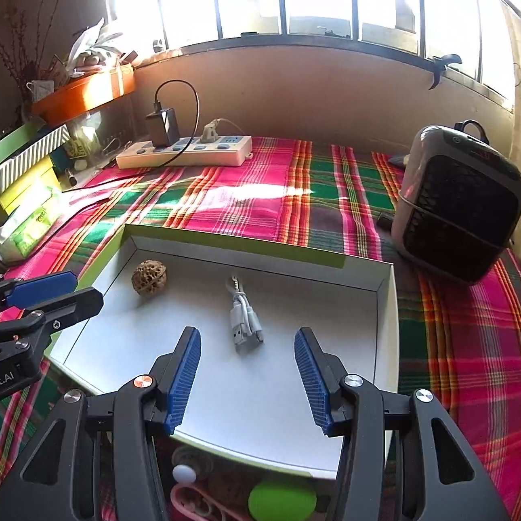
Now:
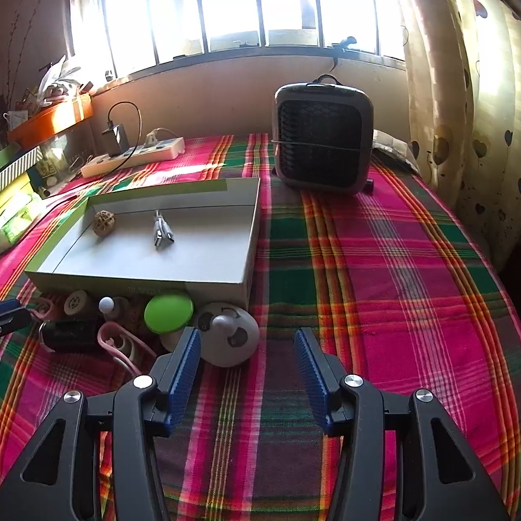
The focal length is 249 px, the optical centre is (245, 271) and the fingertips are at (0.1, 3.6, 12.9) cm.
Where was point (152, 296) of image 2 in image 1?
[253, 476]
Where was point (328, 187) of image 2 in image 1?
[450, 276]
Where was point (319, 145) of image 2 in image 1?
[459, 227]
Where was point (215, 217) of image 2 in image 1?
[319, 303]
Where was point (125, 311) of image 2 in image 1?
[209, 475]
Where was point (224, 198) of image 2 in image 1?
[336, 275]
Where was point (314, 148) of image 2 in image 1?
[450, 226]
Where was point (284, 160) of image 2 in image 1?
[410, 227]
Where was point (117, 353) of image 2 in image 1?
[199, 520]
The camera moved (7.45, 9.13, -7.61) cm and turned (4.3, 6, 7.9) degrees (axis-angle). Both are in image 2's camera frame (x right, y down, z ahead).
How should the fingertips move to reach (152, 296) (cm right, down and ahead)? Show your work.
In image 1: (253, 476)
Lens distortion: too large to triangulate
Estimated depth ≈ 16.9 cm
Right of the camera ≈ -6.7 cm
Down from the camera ≈ 1.8 cm
From the fingertips = (right, down, depth) − fingertips = (-6.7, 1.8, 16.9) − (0.1, 3.6, 12.9) = (-6.8, -1.8, 4.0) cm
If I closed now, would that point be between the fingertips? no
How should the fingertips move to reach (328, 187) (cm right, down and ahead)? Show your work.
In image 1: (450, 276)
Lens distortion: too large to triangulate
Estimated depth ≈ 26.8 cm
Right of the camera ≈ 9.7 cm
Down from the camera ≈ -9.8 cm
From the fingertips = (right, down, depth) − fingertips = (9.7, -9.8, 26.8) − (0.1, 3.6, 12.9) = (9.6, -13.4, 13.9) cm
If I closed now, would that point be between the fingertips? no
